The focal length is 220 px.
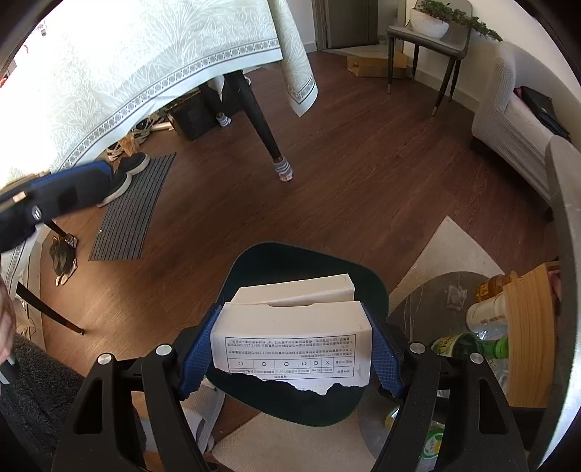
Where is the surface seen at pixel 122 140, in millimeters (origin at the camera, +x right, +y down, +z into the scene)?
(-1033, -642, 971)

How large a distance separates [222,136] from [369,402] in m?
1.108

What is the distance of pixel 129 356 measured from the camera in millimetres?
531

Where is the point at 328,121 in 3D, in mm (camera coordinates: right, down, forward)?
(172, -555, 883)

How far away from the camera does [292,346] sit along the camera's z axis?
88mm

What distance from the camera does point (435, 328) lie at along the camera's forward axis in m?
0.358

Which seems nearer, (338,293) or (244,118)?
(338,293)

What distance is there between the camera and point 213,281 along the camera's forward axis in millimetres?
615

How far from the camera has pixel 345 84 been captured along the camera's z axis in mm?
1072

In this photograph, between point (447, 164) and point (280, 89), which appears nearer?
point (447, 164)

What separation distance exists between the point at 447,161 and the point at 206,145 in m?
1.072

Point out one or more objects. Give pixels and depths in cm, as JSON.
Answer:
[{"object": "bin", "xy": [374, 287], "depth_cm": 28.2}, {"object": "torn carton", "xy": [291, 327], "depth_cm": 9.5}]

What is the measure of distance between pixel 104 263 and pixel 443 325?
1.163 m

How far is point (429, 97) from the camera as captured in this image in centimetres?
96.3

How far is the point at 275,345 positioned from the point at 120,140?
1.542m

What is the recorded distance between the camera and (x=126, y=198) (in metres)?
0.845

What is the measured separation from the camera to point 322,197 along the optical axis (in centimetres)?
69.4

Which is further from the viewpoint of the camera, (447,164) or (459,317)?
(447,164)
